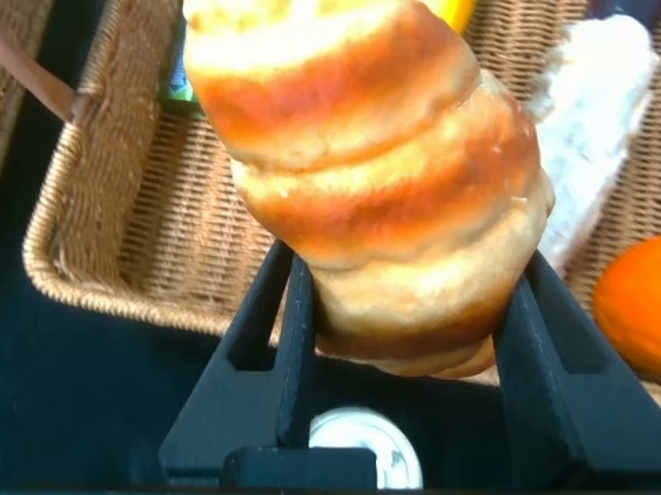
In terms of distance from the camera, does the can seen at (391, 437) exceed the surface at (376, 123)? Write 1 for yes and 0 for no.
1

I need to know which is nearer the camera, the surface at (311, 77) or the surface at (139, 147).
Looking at the surface at (311, 77) and the surface at (139, 147), what sits nearer the lens is the surface at (311, 77).

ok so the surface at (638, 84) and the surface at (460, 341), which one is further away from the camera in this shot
Comparing the surface at (460, 341) and the surface at (638, 84), the more distant object is the surface at (638, 84).

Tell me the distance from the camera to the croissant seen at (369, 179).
The distance from the camera to the croissant seen at (369, 179) comes out to 8.0 cm.

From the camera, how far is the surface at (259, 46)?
The picture puts the surface at (259, 46) at a depth of 7.4 cm.

